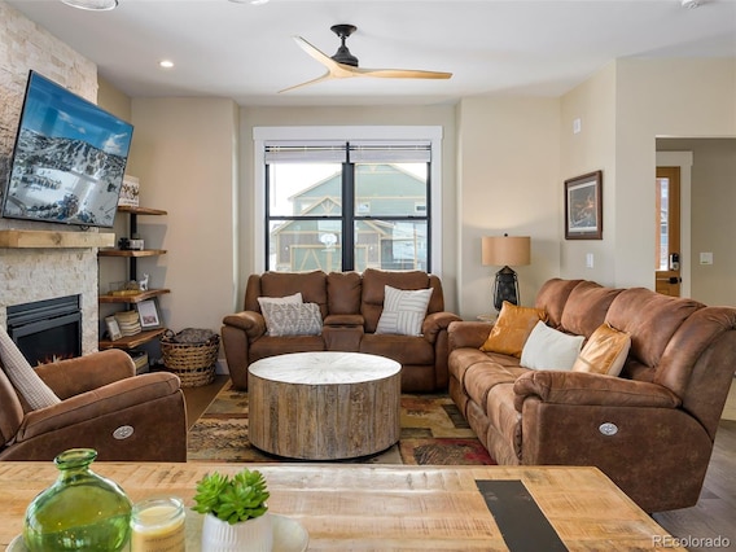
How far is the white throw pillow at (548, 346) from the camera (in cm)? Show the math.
Endpoints: (525, 342), (576, 359)
True size ≈ 32.2 cm
Apparent size = sqrt((576 - 525)^2 + (359 - 342)^2) = 54 px
Focal length ≈ 570 px
Distance from the camera = focal length * true size / apparent size = 570 * 32.2 / 54 = 339.9 cm
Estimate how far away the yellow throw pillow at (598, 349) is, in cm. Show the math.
Endpoints: (609, 324), (585, 373)
True size ≈ 27.3 cm
Apparent size = sqrt((609 - 585)^2 + (373 - 324)^2) = 55 px
Distance from the camera = focal length * true size / apparent size = 570 * 27.3 / 55 = 282.9 cm
